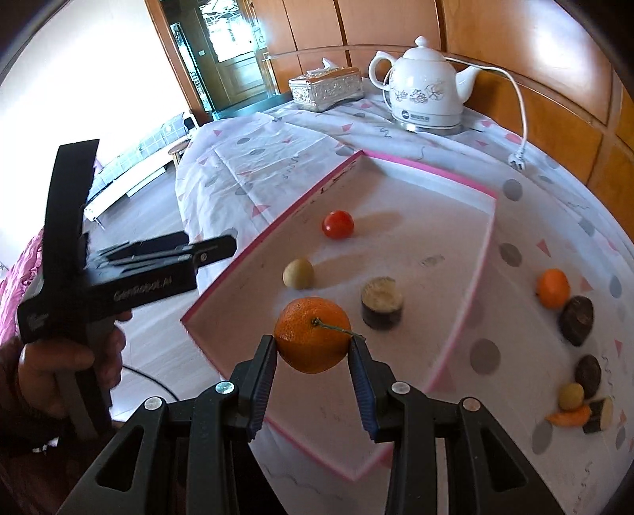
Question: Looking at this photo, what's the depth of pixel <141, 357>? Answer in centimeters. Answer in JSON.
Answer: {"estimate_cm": 82.9}

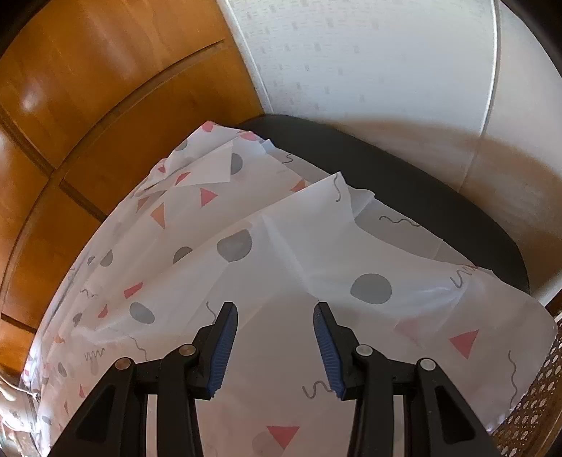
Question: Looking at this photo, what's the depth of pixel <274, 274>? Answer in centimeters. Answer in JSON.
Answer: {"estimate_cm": 18.1}

